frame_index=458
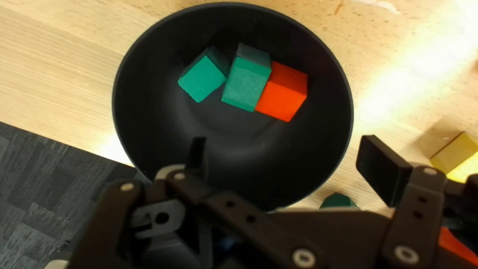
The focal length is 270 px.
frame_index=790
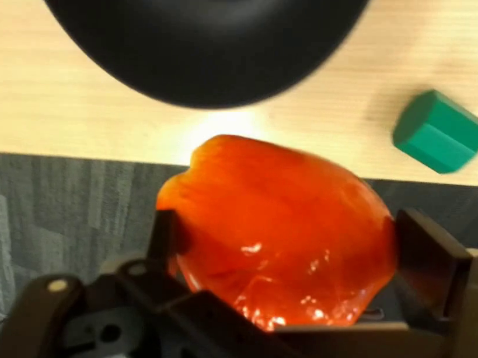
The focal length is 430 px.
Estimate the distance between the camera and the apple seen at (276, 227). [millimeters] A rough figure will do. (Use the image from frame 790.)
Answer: 136
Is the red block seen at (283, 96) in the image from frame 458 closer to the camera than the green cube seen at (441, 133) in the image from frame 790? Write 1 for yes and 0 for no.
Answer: 1
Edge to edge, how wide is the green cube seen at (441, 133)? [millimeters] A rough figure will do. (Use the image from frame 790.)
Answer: 54
